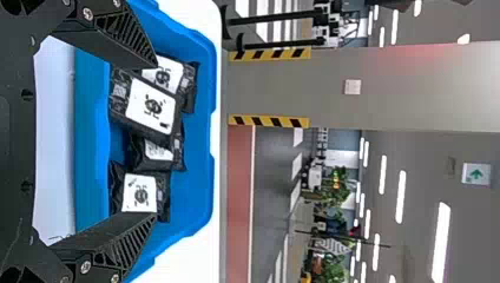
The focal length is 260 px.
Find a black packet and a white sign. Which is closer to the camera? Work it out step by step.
Black packet: pixel (144, 107), depth ~ 32.2 cm
White sign: pixel (477, 173), depth ~ 272.8 cm
Comparison: 32.2 < 272.8
Closer to the camera: black packet
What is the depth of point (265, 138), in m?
4.16
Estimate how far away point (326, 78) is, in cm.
226.3
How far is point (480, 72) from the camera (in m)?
1.90
